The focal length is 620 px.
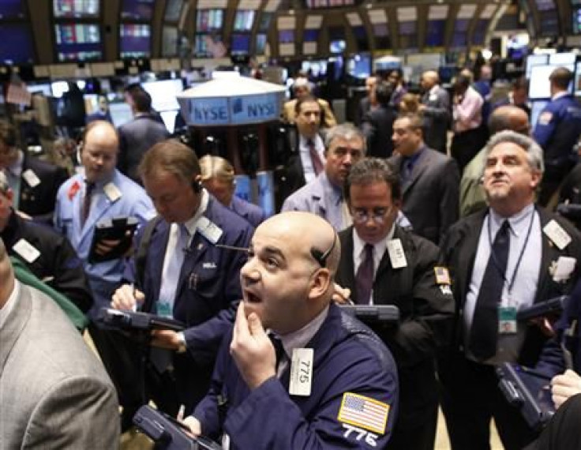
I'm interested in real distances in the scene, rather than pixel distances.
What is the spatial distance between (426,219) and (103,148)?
1926 mm

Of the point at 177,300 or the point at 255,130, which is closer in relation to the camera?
the point at 177,300

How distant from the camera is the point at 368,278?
2289 millimetres

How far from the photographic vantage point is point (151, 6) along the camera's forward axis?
9875mm

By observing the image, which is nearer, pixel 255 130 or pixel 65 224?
pixel 65 224

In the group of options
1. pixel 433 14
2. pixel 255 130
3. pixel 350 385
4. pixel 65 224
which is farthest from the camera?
pixel 433 14

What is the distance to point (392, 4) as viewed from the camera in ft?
77.8

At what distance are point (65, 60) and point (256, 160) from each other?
16.9ft

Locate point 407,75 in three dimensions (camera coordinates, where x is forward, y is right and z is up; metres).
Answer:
(17.80, 3.35, 4.28)

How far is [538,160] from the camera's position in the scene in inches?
100

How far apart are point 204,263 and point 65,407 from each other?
3.59 ft

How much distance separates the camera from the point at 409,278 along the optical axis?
2.24 metres

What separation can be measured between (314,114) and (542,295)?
2.68 meters

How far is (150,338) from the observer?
2.32m

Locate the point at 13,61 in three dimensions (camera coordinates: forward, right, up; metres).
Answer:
(7.68, -3.43, 2.01)

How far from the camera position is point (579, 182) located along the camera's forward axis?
12.1 ft

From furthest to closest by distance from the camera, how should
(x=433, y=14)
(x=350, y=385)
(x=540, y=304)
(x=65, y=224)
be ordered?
(x=433, y=14) > (x=65, y=224) > (x=540, y=304) > (x=350, y=385)

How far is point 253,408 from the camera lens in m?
1.36

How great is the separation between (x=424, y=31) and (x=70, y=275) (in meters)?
23.8

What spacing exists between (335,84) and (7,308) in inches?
536

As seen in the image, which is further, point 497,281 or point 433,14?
point 433,14

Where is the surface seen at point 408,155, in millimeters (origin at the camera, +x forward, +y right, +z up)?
(3996, 758, 448)

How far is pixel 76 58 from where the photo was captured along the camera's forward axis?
8.54 meters
